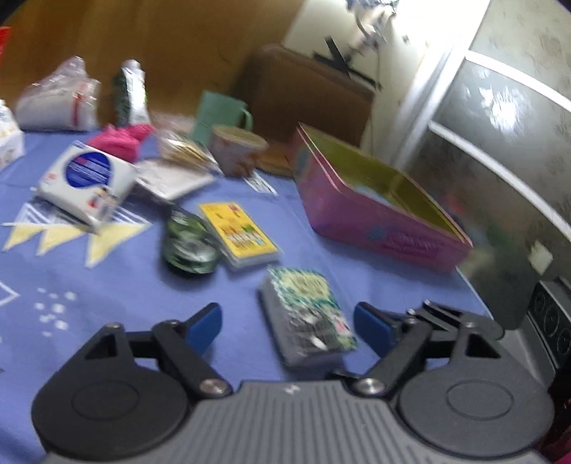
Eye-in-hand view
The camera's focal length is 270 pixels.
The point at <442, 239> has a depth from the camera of 0.352 meters.
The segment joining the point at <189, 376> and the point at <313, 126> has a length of 0.591 meters.
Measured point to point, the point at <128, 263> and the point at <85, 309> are 0.051 meters apart.
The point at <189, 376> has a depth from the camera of 0.062 meters.
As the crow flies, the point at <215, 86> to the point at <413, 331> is 0.532 meters.
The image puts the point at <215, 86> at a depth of 0.442 meters.
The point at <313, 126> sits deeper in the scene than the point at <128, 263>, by 0.393 meters.
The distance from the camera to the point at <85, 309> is 0.125 meters.
